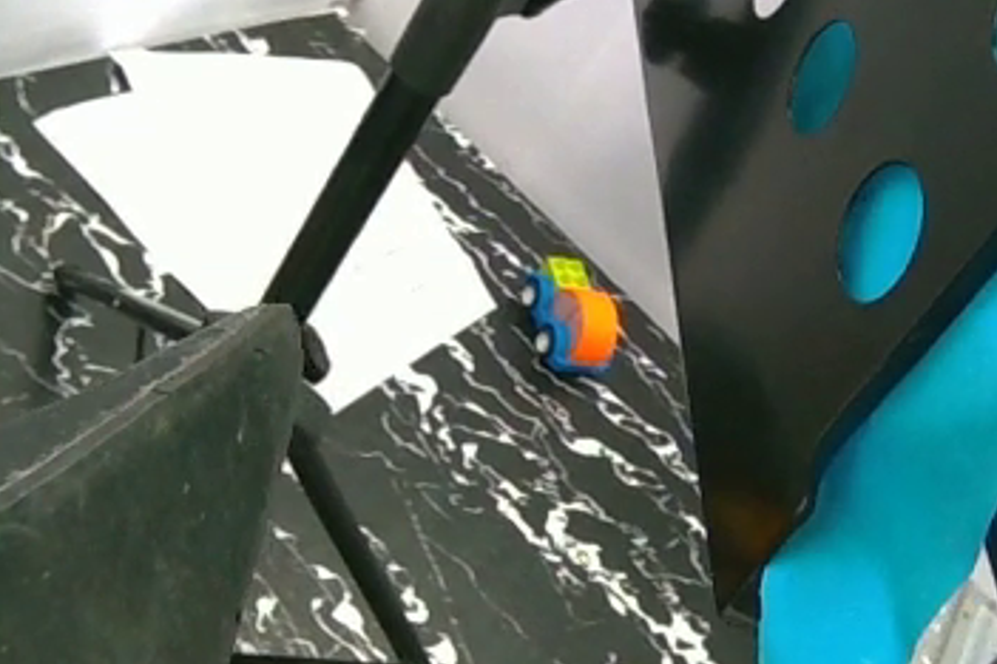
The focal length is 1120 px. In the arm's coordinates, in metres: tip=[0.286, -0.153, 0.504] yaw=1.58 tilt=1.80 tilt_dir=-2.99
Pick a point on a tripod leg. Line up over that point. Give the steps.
Tripod leg: at (350, 543)
Where the gripper would land: below the image
Offset right in the image ≈ 0.050 m
Offset up in the image ≈ 0.194 m
Image right, in the arm's axes = (cos(yaw), sin(yaw)) = (cos(1.58), sin(1.58)) = (-0.009, 1.000)
Image up, in the arm's axes = (-sin(yaw), cos(yaw)) = (-1.000, -0.009)
Move = offset right · image right + offset up · image up = 0.050 · (-0.009, 1.000) + 0.194 · (-1.000, -0.009) = (-0.194, 0.048) m
Goal = tip + move = (0.286, -0.153) + (-0.194, 0.048) = (0.092, -0.105) m
Distance to move = √((-0.194)² + 0.048²) = 0.200 m
Already lined up (within 0.02 m)? 0.200 ≥ 0.02, so no
